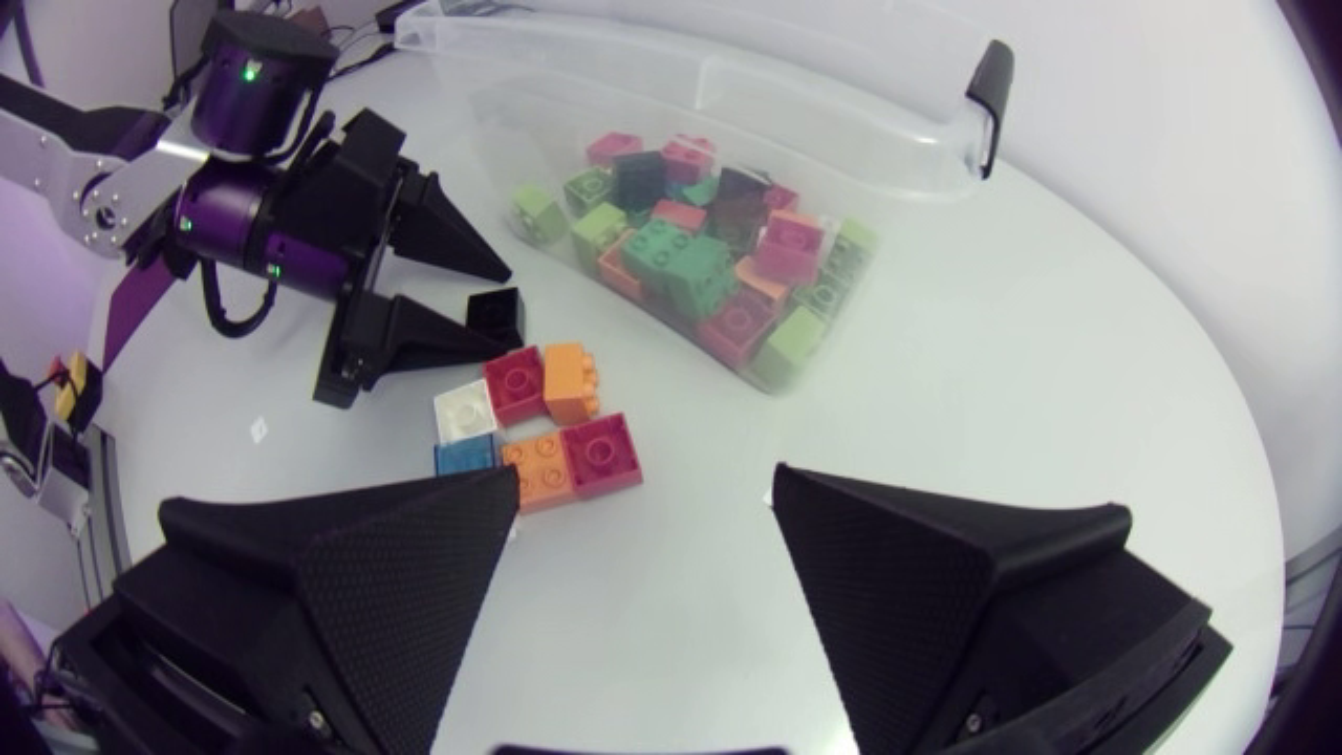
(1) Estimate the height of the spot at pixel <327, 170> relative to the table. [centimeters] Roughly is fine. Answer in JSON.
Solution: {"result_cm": 15}
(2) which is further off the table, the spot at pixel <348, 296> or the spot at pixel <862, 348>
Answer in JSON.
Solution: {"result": "spot at pixel <348, 296>"}
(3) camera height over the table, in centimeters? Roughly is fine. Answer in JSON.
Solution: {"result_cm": 23}
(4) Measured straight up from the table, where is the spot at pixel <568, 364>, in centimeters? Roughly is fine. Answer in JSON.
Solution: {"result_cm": 3}
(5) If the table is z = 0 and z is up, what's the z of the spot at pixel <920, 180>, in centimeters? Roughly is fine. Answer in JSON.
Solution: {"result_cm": 17}
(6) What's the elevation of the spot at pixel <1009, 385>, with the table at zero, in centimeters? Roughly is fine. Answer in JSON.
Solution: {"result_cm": 0}
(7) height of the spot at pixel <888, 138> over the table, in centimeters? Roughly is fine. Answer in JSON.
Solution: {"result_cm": 18}
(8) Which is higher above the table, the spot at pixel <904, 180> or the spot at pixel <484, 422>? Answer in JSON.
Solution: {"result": "spot at pixel <904, 180>"}
